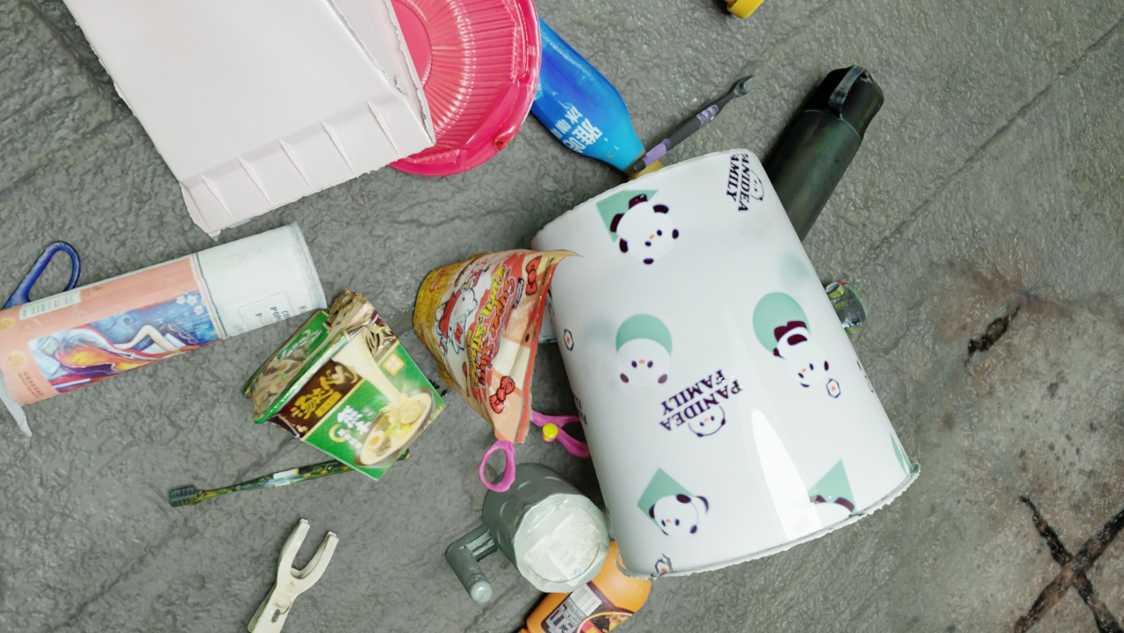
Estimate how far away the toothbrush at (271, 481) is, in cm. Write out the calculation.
Opposite edges: (168, 499), (350, 467)
Real size parallel to the image plane ≈ 14.8 cm
Apparent size = √((350 - 168)² + (499 - 467)²) = 185 px
Focal length ≈ 810 px
Distance = focal length · real size / apparent size = 810 · 14.8 / 185 = 64.8 cm
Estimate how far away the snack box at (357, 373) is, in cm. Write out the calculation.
Opposite edges: (372, 306), (256, 422)
Real size parallel to the image plane ≈ 12.6 cm
Apparent size = √((372 - 256)² + (422 - 306)²) = 164 px
Distance = focal length · real size / apparent size = 810 · 12.6 / 164 = 62.2 cm
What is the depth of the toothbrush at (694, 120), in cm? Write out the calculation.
Opposite edges: (629, 173), (757, 76)
Real size parallel to the image plane ≈ 14.1 cm
Apparent size = √((757 - 629)² + (173 - 76)²) = 161 px
Distance = focal length · real size / apparent size = 810 · 14.1 / 161 = 70.9 cm
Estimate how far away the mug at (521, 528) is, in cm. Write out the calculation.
Opposite edges: (571, 485), (475, 602)
Real size parallel to the image plane ≈ 12.4 cm
Apparent size = √((571 - 475)² + (602 - 485)²) = 151 px
Distance = focal length · real size / apparent size = 810 · 12.4 / 151 = 66.5 cm
